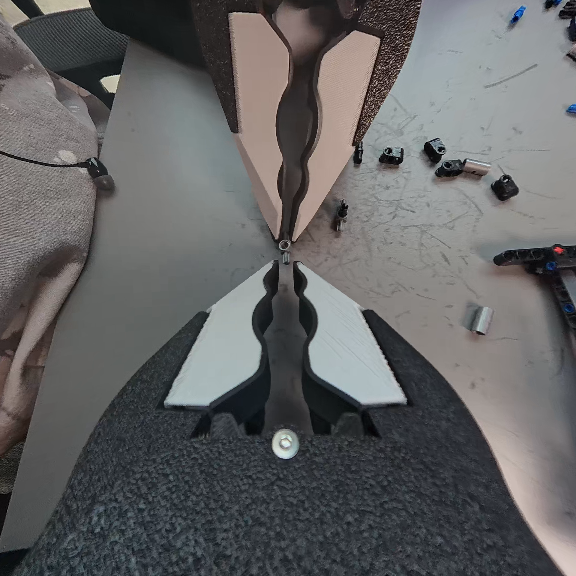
<question>what's the real distance the connector near x=284, y=246 to the partial build near x=536, y=257
(in cm) Answer in JSON.</question>
<answer>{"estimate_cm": 15.2}</answer>
<question>Depth of the connector near x=284, y=246 from the viewer? (in cm) Answer in JSON.</question>
<answer>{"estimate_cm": 16.3}</answer>
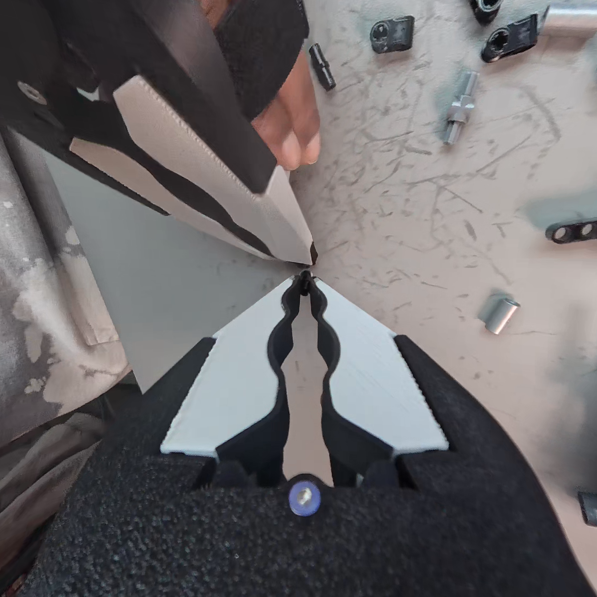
<question>what's the real distance the spot at x=467, y=308 to the scuffed grey tabletop near x=412, y=194
(in cm) Answer in JSON.</question>
<answer>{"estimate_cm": 6.2}</answer>
<question>Depth of the spot at x=305, y=429 from the viewer? (in cm) Answer in JSON.</question>
<answer>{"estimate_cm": 21.8}</answer>
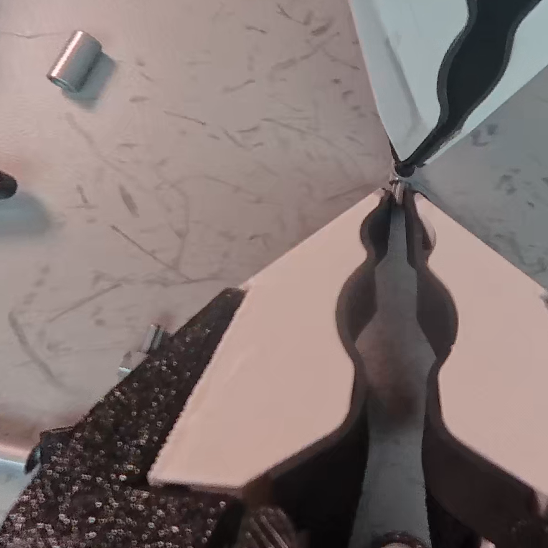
<question>what's the real distance the spot at x=390, y=465 to the spot at x=205, y=78
(in cm) Answer in JSON.</question>
<answer>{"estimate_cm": 12.7}</answer>
<question>Depth of the spot at x=390, y=465 from the viewer? (in cm) Answer in JSON.</question>
<answer>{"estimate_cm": 13.8}</answer>
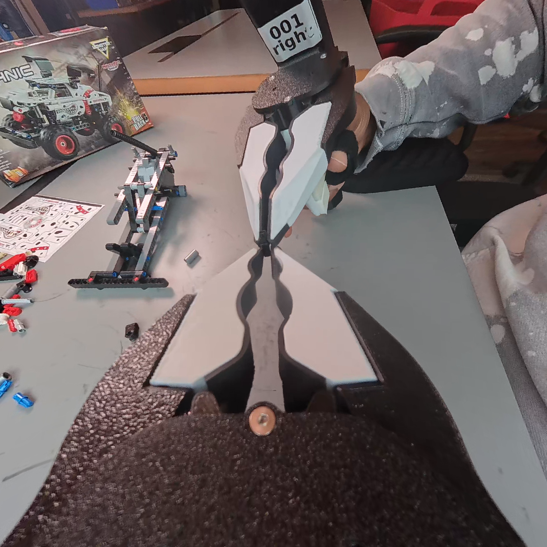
<question>what's the real distance the toy truck box near x=63, y=97 to the spot at x=396, y=367
(in cm) Answer in JSON.</question>
<answer>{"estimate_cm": 56.0}</answer>
<question>Depth of the gray table near x=370, y=266 from the viewer? (in cm) Answer in JSON.</question>
<answer>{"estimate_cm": 23.0}</answer>
